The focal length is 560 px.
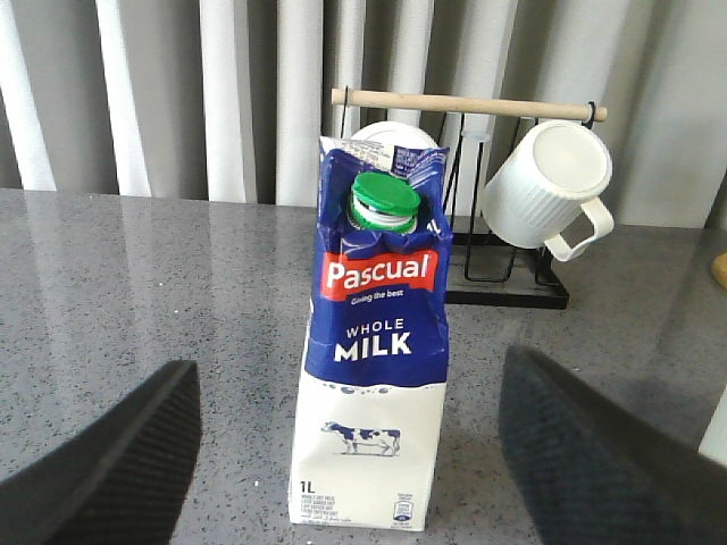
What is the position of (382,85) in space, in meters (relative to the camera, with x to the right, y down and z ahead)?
(0.020, -0.184, 0.634)

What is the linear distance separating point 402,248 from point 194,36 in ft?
1.671

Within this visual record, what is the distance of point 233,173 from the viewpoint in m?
0.672

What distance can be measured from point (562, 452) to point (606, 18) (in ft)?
2.001

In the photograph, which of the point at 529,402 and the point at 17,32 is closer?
the point at 529,402

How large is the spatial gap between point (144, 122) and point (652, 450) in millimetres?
654

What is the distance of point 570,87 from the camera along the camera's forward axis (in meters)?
0.626

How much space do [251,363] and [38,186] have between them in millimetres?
432

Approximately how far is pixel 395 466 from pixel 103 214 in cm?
49.3

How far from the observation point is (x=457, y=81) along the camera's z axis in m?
0.617

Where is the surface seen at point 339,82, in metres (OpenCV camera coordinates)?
(-0.028, -0.183, 0.617)

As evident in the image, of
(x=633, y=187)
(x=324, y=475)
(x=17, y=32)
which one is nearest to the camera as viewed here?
(x=324, y=475)

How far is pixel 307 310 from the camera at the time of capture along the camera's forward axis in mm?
491

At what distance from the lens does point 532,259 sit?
0.595m

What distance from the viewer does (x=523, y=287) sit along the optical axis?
0.544m

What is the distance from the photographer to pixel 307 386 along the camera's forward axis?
0.258m

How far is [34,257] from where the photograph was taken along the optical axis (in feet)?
1.777

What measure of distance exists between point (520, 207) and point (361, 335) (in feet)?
0.902

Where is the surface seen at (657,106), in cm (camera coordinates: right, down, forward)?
(34.7, -16.8, 66.6)

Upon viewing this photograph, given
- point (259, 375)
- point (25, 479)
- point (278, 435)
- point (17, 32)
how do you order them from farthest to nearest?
point (17, 32) → point (259, 375) → point (278, 435) → point (25, 479)

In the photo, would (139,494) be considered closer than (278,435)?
Yes

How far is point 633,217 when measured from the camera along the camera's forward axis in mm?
732
